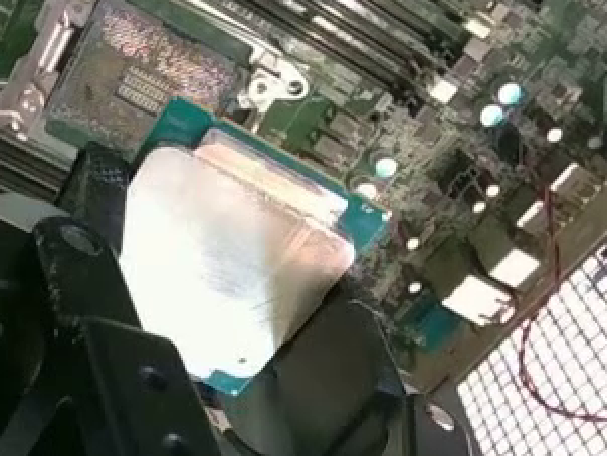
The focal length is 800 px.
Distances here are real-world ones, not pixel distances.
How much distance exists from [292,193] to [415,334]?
234 mm

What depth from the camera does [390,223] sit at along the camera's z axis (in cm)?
33.5

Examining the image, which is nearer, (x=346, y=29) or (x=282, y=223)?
(x=282, y=223)

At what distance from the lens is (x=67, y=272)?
3.87 inches

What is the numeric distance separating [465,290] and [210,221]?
7.82 inches

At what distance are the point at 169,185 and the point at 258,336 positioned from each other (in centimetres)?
3.7

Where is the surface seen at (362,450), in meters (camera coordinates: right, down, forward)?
(0.009, 0.034, 0.122)

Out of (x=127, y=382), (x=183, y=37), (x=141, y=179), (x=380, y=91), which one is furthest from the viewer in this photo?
(x=380, y=91)

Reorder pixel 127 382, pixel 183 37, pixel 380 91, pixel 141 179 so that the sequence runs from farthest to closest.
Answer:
1. pixel 380 91
2. pixel 183 37
3. pixel 141 179
4. pixel 127 382

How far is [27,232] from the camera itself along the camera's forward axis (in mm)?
112

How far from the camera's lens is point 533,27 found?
0.30m

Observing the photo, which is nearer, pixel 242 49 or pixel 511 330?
pixel 242 49

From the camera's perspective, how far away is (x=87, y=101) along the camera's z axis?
28.7cm

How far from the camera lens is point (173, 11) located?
277mm

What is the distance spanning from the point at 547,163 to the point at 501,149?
19 mm

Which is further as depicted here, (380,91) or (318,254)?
(380,91)

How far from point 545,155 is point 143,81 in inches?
6.09

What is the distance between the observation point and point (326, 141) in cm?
30.5

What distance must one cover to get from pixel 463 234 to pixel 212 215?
0.22m

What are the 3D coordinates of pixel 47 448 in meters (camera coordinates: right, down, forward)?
(-0.028, 0.025, 0.084)

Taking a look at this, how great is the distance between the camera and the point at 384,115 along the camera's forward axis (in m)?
0.31

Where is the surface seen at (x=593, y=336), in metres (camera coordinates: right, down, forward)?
(0.097, 0.038, 0.289)

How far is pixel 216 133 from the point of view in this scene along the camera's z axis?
0.13m
